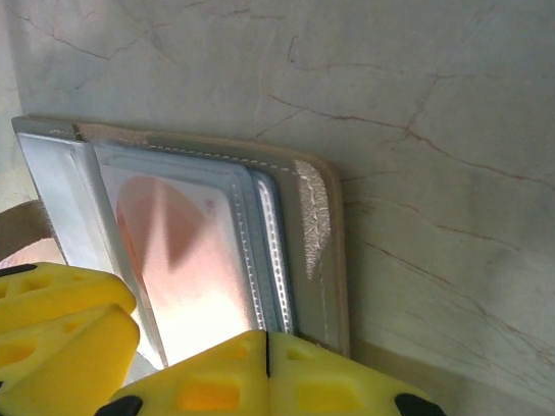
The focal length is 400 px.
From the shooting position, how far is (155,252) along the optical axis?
0.12m

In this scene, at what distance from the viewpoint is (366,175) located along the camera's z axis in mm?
72

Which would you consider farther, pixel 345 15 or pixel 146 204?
pixel 146 204

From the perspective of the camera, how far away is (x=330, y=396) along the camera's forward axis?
0.237ft

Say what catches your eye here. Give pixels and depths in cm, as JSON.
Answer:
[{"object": "card holder", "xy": [319, 231], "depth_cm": 7.9}]

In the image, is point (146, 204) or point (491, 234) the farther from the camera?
point (146, 204)

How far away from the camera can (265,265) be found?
0.09 m

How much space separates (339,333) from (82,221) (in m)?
0.11

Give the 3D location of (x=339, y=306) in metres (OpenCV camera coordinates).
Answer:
(0.013, 0.020, 0.084)

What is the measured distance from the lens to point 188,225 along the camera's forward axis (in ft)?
0.33

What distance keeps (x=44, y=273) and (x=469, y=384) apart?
0.437 feet

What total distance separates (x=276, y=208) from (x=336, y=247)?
0.046ft

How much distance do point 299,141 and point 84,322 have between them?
0.08 m

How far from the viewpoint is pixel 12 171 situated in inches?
8.15

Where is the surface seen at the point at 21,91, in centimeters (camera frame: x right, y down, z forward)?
(-10.2, -4.7, 15.5)

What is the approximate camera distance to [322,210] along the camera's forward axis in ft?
0.25

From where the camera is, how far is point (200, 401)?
7.2cm
